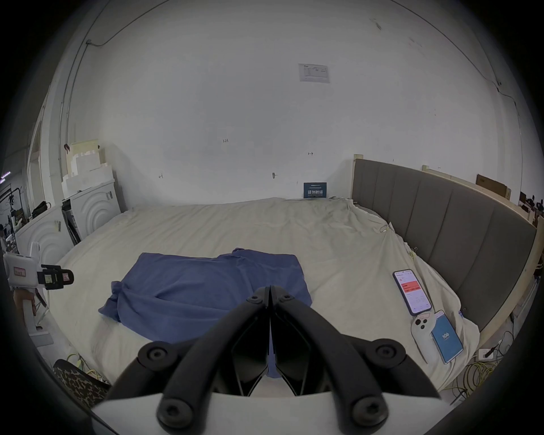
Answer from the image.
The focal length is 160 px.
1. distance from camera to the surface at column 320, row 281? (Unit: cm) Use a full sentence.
The z-distance from the camera to the surface at column 320, row 281 is 42.2 cm.
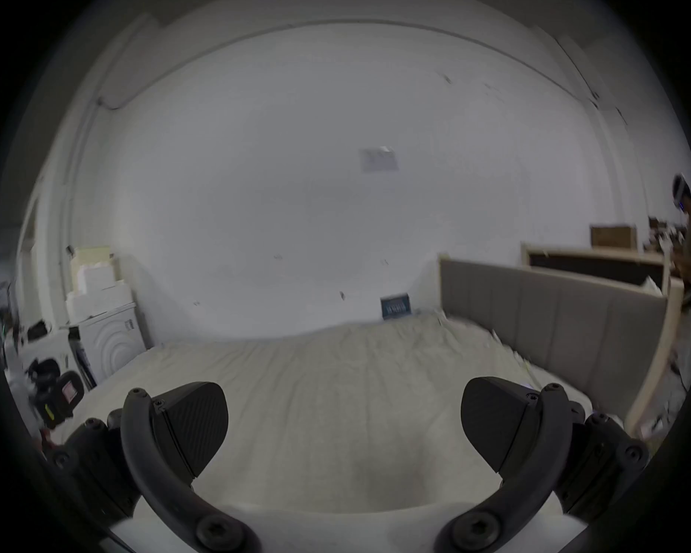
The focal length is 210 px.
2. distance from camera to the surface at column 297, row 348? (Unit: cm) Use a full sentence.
The z-distance from the camera to the surface at column 297, row 348 is 99.6 cm.
